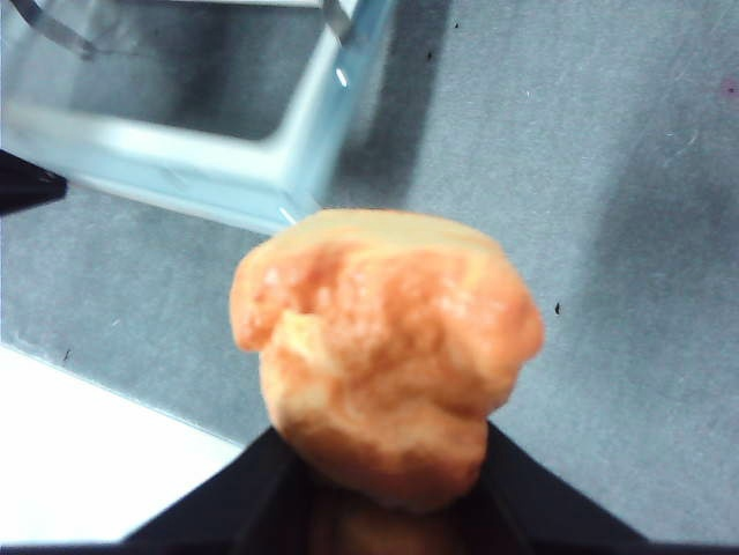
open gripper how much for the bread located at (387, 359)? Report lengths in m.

The bread located at (387, 359): about 0.046 metres.

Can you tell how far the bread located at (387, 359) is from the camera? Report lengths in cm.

The bread located at (387, 359) sits about 7.4 centimetres away.

